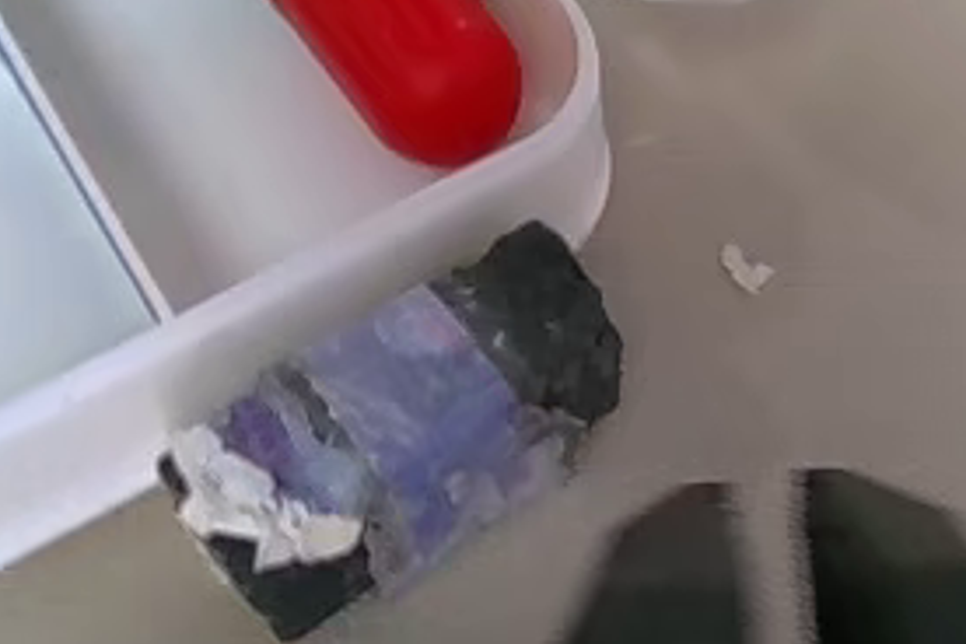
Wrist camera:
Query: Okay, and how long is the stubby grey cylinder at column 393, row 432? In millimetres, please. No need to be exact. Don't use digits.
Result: Thirty-seven millimetres.
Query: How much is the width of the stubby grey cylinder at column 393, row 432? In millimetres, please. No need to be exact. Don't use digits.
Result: Twenty-one millimetres.
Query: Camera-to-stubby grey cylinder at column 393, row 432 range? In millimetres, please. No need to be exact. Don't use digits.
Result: One hundred seven millimetres.
